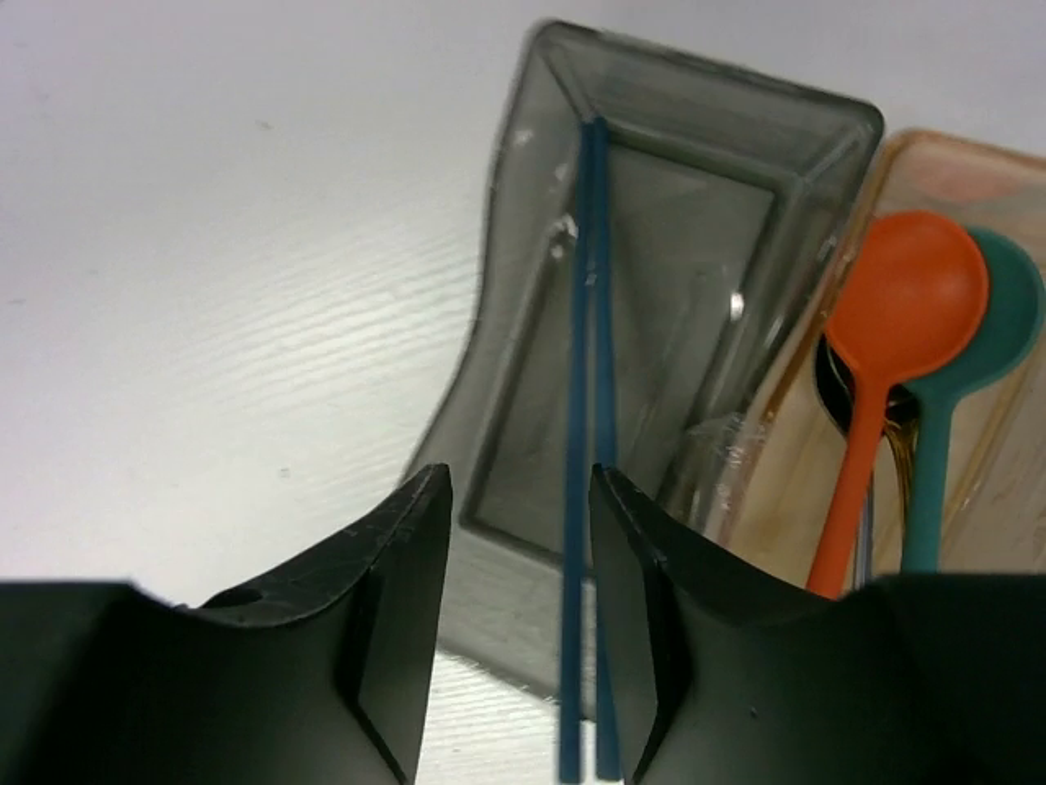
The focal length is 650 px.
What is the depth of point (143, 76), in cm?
24.2
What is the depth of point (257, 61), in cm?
23.0
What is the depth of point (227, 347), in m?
0.25
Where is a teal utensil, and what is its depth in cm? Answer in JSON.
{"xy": [1010, 326], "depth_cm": 16.1}
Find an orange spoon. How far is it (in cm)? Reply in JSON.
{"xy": [912, 298], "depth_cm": 16.5}
